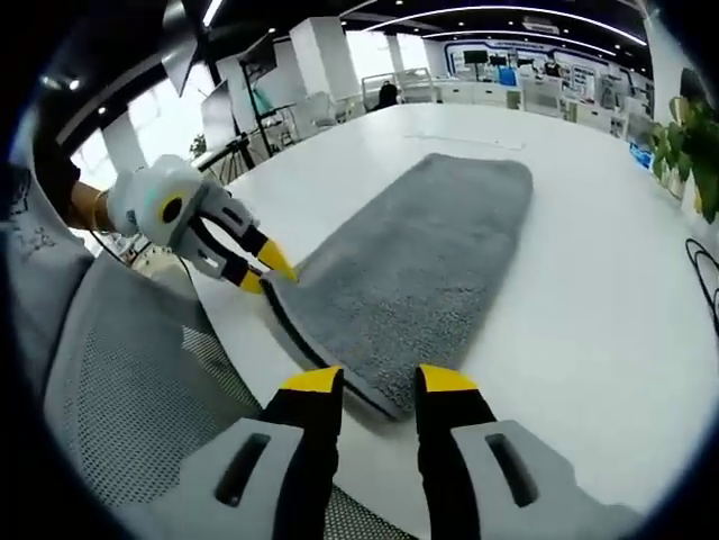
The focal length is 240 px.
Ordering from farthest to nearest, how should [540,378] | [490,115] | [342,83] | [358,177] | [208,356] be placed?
[342,83], [490,115], [358,177], [208,356], [540,378]

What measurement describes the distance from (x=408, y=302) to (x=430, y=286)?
23mm

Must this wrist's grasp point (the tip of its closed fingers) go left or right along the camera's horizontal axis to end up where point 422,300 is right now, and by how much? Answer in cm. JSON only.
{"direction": "right", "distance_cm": 2.7}

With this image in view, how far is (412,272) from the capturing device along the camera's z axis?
0.652 feet

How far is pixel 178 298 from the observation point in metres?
0.232

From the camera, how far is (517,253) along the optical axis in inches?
8.09

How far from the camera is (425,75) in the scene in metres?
2.191

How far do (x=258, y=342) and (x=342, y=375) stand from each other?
131 millimetres

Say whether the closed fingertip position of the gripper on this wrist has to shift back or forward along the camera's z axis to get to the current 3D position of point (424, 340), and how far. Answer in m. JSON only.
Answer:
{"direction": "forward", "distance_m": 0.023}

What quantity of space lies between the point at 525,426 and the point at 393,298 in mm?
139

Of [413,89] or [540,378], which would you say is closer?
[540,378]

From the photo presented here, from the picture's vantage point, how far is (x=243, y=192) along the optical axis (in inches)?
20.84

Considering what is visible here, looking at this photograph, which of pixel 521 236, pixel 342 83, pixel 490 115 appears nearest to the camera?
pixel 521 236

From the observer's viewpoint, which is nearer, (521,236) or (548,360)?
(548,360)

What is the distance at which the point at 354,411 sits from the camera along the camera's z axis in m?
0.141

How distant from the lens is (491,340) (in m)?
0.154

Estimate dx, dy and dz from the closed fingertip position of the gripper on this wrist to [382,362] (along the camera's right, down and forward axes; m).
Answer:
(-0.005, 0.008, 0.015)

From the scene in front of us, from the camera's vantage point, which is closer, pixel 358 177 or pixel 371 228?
pixel 371 228

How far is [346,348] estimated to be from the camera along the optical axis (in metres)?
0.157

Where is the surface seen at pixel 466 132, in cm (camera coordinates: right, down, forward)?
(24.4, -33.8, 51.4)

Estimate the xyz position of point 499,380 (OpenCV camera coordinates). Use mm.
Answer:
(87, 80, 131)

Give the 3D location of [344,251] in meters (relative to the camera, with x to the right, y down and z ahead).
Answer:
(-0.028, -0.012, 0.238)

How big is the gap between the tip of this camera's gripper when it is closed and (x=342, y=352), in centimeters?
4.2

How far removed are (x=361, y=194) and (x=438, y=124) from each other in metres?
0.455

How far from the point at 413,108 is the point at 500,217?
945 mm

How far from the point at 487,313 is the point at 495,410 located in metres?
0.078

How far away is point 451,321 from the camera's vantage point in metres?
0.157
